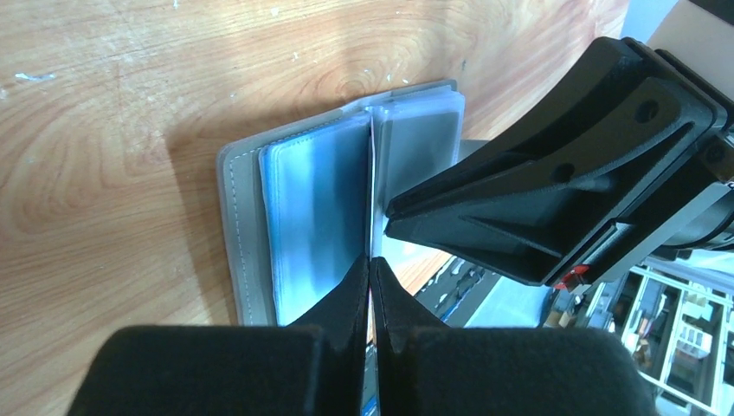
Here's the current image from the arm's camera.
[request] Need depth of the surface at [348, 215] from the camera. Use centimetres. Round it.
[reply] 17 cm, roughly.
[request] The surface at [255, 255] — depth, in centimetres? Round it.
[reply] It's roughly 13 cm from the lens.
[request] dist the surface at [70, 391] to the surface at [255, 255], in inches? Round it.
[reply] Close to 3 in.
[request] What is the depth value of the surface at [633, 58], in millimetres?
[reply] 141 mm from the camera.
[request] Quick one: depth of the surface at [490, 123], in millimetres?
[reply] Estimated at 287 mm.
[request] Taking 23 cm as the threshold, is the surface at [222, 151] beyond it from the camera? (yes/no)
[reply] No
